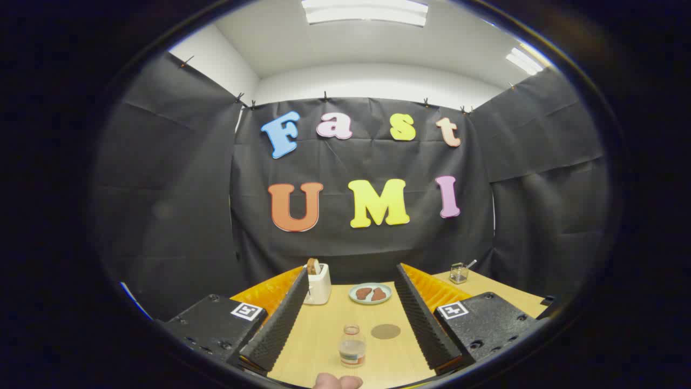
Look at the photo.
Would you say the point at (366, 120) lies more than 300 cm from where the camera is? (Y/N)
N
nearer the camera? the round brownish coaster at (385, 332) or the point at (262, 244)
the round brownish coaster at (385, 332)
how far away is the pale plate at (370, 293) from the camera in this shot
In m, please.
0.712 m
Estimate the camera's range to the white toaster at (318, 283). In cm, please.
62.3 cm
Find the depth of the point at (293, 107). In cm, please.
108.6 cm
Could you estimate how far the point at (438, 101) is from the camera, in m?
1.232 m
